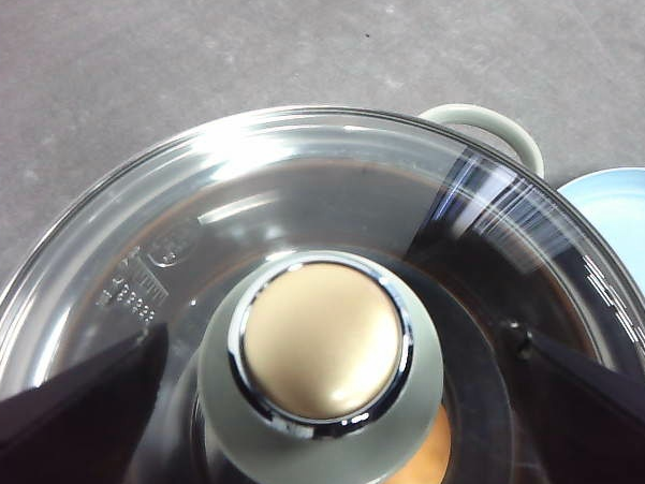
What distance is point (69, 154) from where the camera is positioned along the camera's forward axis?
381 millimetres

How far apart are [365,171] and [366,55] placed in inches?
9.58

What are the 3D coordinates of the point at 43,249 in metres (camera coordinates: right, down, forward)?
(-0.107, 0.003, 0.191)

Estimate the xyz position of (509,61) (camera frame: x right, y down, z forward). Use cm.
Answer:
(16.2, -15.7, 42.0)

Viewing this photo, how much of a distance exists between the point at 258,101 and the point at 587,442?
0.360 meters

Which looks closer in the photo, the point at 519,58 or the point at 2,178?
the point at 2,178

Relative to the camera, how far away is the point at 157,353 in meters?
0.123

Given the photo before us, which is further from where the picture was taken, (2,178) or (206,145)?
(2,178)

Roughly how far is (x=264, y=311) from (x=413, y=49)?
0.369 metres

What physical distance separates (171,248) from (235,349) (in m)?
0.107

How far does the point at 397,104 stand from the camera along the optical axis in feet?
1.313

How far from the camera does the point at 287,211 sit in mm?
229

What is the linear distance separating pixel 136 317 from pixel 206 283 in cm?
3.4

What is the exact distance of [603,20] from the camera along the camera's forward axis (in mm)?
442

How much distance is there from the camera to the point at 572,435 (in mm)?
99

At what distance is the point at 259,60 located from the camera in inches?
16.64

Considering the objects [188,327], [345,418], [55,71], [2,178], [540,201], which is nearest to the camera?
[345,418]

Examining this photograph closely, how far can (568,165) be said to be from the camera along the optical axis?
0.372 metres

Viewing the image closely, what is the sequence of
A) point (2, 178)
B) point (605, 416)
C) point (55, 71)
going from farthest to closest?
point (55, 71) > point (2, 178) > point (605, 416)

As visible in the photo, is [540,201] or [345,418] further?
[540,201]

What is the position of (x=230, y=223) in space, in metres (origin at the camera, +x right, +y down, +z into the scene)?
(-0.042, -0.008, 0.225)

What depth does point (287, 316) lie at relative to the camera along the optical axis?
12.3 cm

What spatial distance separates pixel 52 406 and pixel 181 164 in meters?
0.136
